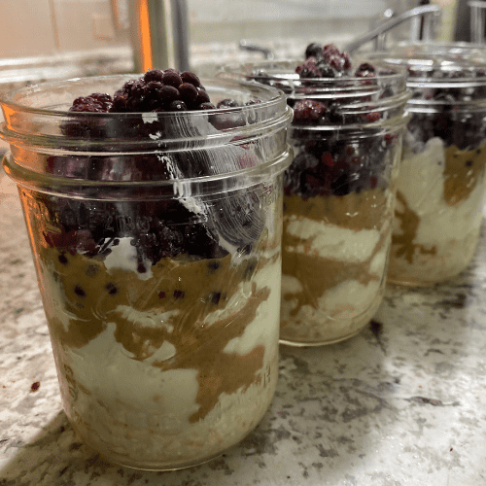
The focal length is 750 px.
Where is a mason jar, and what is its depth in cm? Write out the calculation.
Location: (335, 195)
Edges: (329, 343), (357, 59)
Size in pixels = √((357 - 329)² + (343 - 59)²) = 285 px
Physical size ≈ 12.3 cm
Depth = focal length · physical size / size in pixels = 750 · 12.3 / 285 = 32.4 cm
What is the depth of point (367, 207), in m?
0.326
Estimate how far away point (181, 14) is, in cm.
43.5
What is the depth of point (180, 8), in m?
0.433
